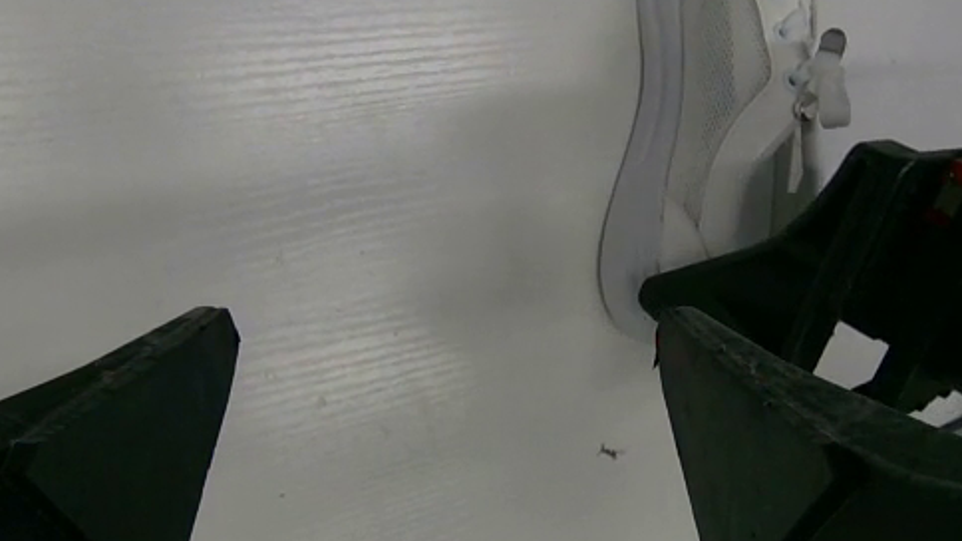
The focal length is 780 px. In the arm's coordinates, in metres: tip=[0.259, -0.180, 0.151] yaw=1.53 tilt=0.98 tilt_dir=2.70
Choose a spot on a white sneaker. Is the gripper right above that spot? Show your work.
White sneaker: at (740, 80)
Where the gripper would land: (253, 277)
Gap right in the image ≈ 0.186 m
Gap up in the image ≈ 0.077 m
Image right, in the arm's axes = (cos(yaw), sin(yaw)) = (cos(1.53), sin(1.53)) = (0.041, 0.999)
Image up, in the arm's axes = (-sin(yaw), cos(yaw)) = (-0.999, 0.041)
Move = gap right * image right + gap up * image up = 0.186 * (0.041, 0.999) + 0.077 * (-0.999, 0.041) = (-0.069, 0.189) m
Goal = tip + move = (0.259, -0.180) + (-0.069, 0.189) = (0.190, 0.009) m
Distance to move = sqrt((-0.069)^2 + 0.189^2) = 0.201 m
Lined up (within 0.02 m)? 0.201 >= 0.02, so no
